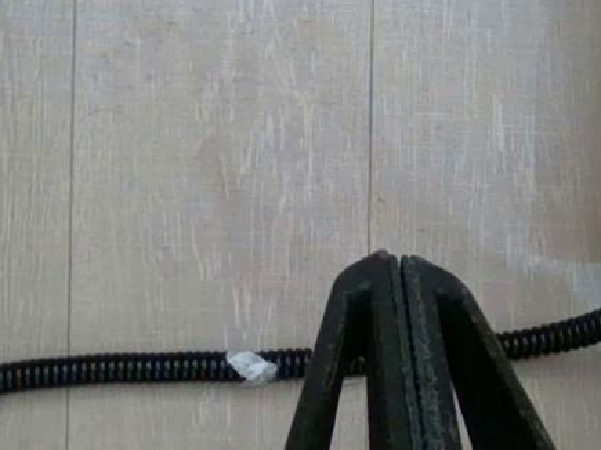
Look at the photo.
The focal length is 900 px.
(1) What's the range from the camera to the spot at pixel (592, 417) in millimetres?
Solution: ~617 millimetres
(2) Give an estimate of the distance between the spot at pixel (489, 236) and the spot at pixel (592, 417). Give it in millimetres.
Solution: ~146 millimetres
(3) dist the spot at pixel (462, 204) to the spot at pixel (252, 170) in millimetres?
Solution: ~149 millimetres
